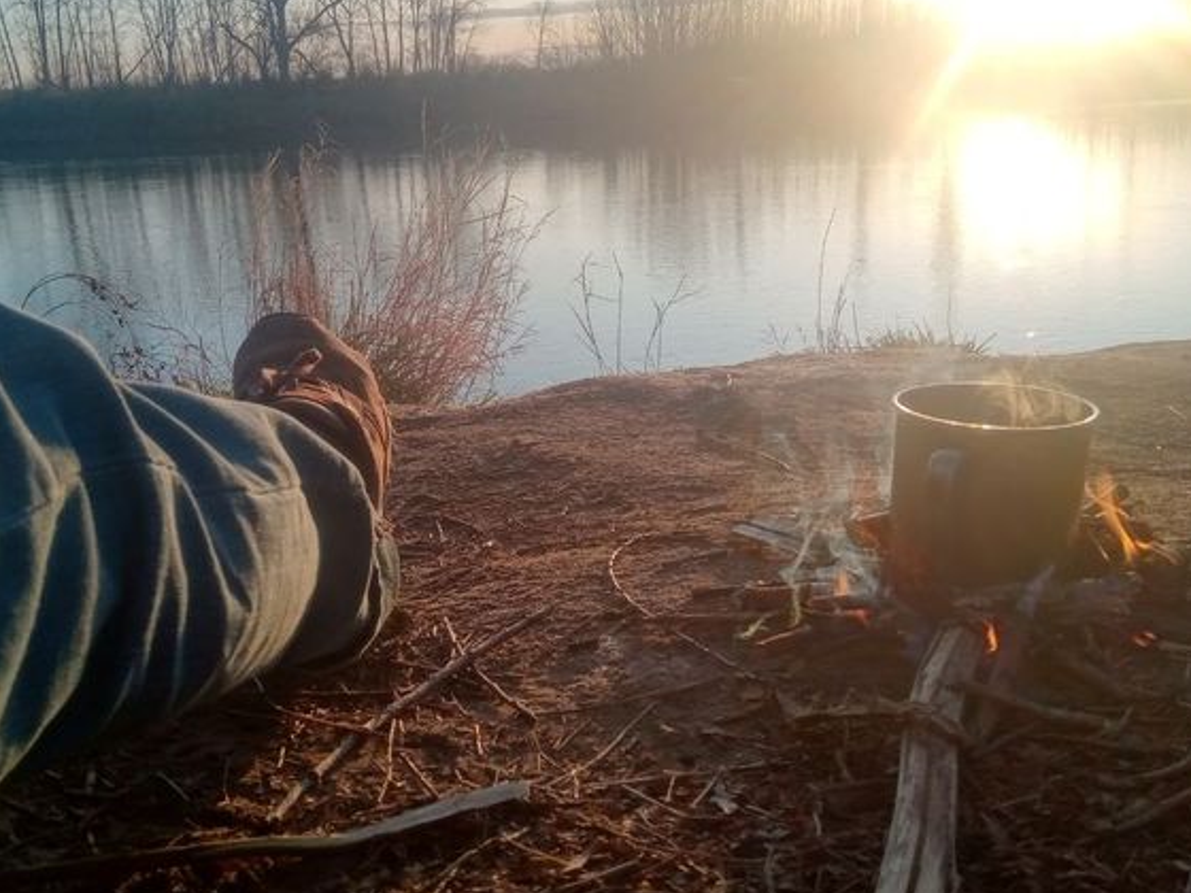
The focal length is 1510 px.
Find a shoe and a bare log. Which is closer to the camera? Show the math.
Shoe: at (320, 390), depth ≈ 89.8 cm
Bare log: at (921, 817), depth ≈ 66.9 cm
Comparison: 66.9 < 89.8
Closer to the camera: bare log
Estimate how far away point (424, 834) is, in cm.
69.6
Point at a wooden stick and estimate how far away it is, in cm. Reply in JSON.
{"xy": [200, 853], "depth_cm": 67.4}
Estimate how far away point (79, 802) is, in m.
0.731
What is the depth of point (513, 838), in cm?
69.2
